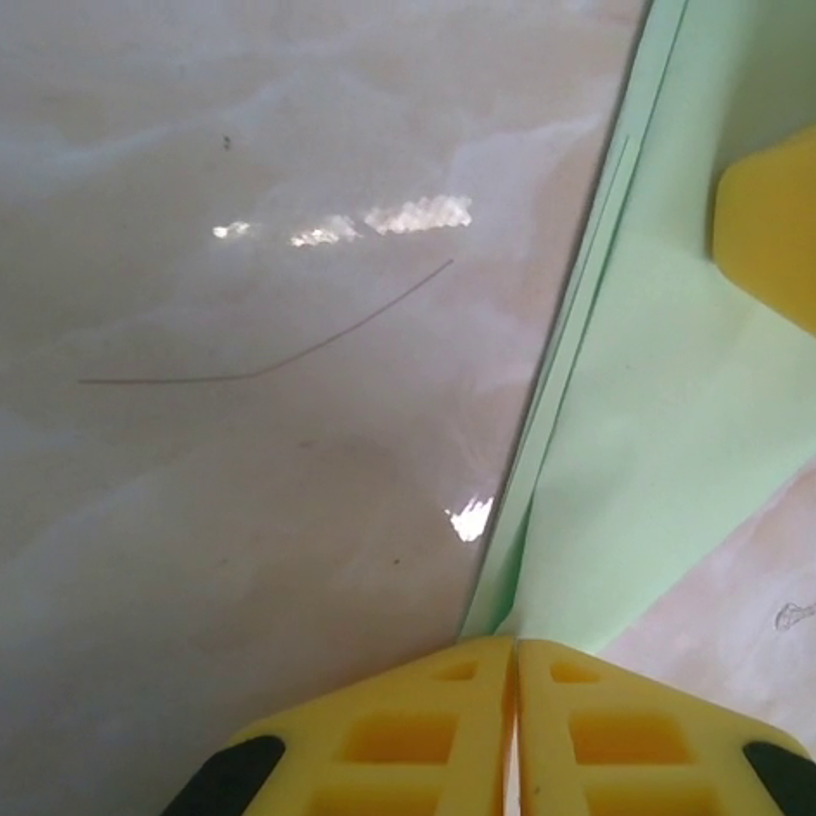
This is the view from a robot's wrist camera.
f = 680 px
| left-right and up-down from the tool axis to the thin curved scratch (inches; count right and up as positive) | [-0.9, 1.9] |
| the paper located at (671, 415) approach-axis distance ahead of gripper (inches) | 0.9 |
| the thin curved scratch observed depth (inches) | 2.7 |
| TCP correction for the paper located at (671, 415) (inches; count right and up as positive) | [0.9, 1.1] |
